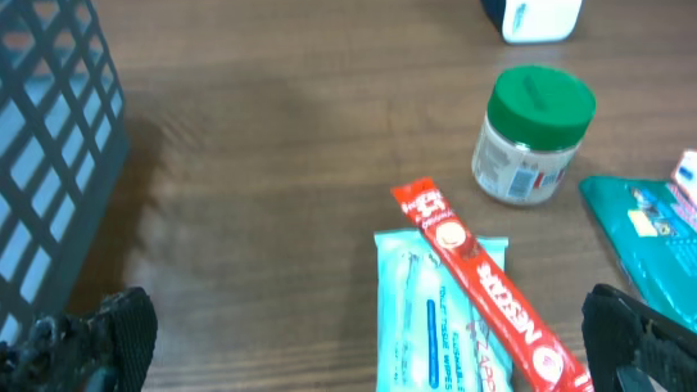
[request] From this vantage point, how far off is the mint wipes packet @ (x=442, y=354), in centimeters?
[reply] Around 20.7 cm.
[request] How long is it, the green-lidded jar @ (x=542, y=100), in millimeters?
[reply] 100 mm end to end.
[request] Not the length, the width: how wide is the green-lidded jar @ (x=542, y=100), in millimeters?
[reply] About 62 mm, judging by the image.
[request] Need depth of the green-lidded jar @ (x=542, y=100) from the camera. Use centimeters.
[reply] Roughly 26.9 cm.
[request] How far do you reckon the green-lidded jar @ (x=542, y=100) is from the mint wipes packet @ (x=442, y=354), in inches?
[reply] About 6.6 in.
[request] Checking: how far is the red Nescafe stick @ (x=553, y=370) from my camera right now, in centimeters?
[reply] Approximately 20.1 cm.
